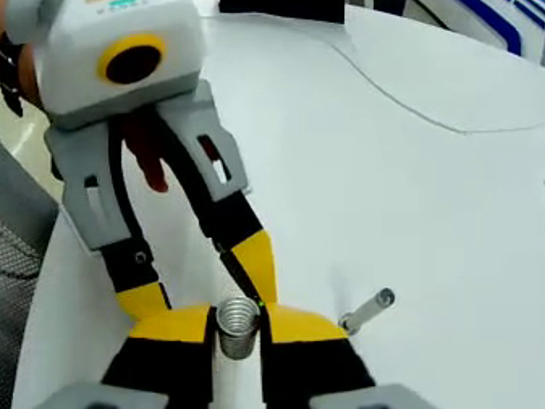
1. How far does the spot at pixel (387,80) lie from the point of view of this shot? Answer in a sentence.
The spot at pixel (387,80) appears at a camera distance of 17.6 inches.
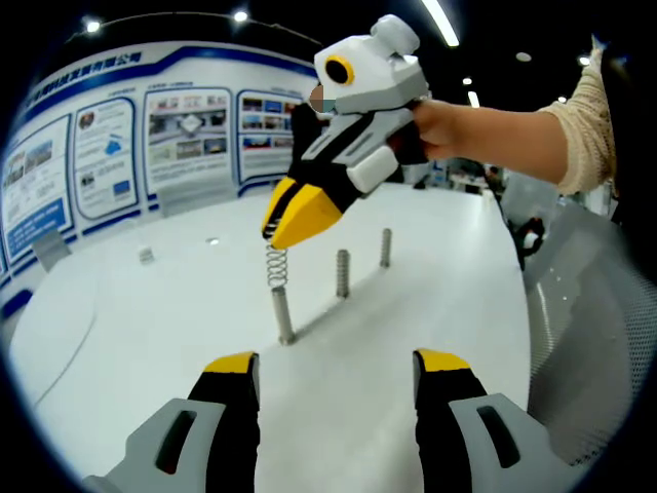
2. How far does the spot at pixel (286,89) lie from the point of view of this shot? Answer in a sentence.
The spot at pixel (286,89) appears at a camera distance of 83.7 inches.
